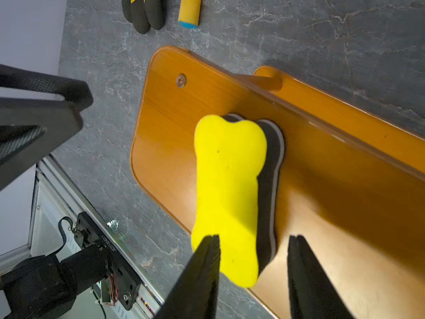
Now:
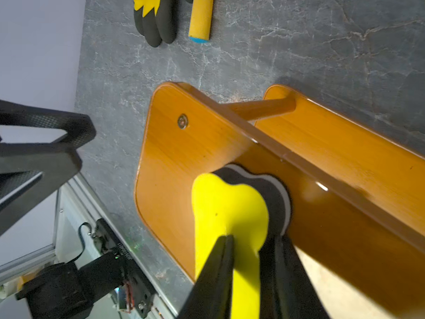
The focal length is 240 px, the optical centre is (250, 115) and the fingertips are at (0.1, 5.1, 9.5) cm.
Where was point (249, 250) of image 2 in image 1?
[248, 177]
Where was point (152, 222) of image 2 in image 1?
[149, 184]
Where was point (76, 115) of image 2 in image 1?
[73, 81]
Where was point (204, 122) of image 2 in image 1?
[201, 78]
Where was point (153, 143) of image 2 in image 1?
[151, 105]
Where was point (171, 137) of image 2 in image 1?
[169, 97]
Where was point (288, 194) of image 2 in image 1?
[282, 133]
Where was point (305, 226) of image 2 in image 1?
[298, 160]
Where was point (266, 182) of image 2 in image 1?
[263, 122]
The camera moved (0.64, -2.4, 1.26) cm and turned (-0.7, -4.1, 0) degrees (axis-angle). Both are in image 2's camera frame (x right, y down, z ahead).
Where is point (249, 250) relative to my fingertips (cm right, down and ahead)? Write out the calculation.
Match in image 1: (248, 177)
Lens distortion: small
Corrected for the turn = (248, 177) rotated by (0.7, 4.1, 0) degrees = (265, 174)
Disparity in y = 174 − 250 = -76 px
Pixels from centre = 174 − 115 = 59 px
Depth = (focal length × move down − pixels from centre × move ahead) / disparity = (240 × (-2.4) − 59 × 1.26) / (-76) = (-576 − 74.34) / (-76) = -650.34 / (-76) = 8.6 cm
Right of the camera ≈ 0.0 cm
Down from the camera ≈ 4.5 cm
Offset = (right, down, depth) − fingertips = (0.0, 4.5, 8.6) − (0.1, 5.1, 9.5) = (-0.1, -0.6, -0.9) cm
Is that point where the fingertips would close? yes
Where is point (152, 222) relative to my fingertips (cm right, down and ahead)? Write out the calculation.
Match in image 1: (149, 184)
Lens distortion: small
Corrected for the turn = (149, 184) rotated by (0.7, 4.1, 0) degrees = (169, 179)
Disparity in y = 179 − 222 = -43 px
Pixels from centre = 179 − 115 = 64 px
Depth = (focal length × move down − pixels from centre × move ahead) / disparity = (240 × (-2.4) − 64 × 1.26) / (-43) = (-576 − 80.64) / (-43) = -656.64 / (-43) = 15.3 cm
Right of the camera ≈ -6.3 cm
Down from the camera ≈ 6.4 cm
Offset = (right, down, depth) − fingertips = (-6.3, 6.4, 15.3) − (0.1, 5.1, 9.5) = (-6.4, 1.3, 5.8) cm
Is that point where the fingertips would close? no
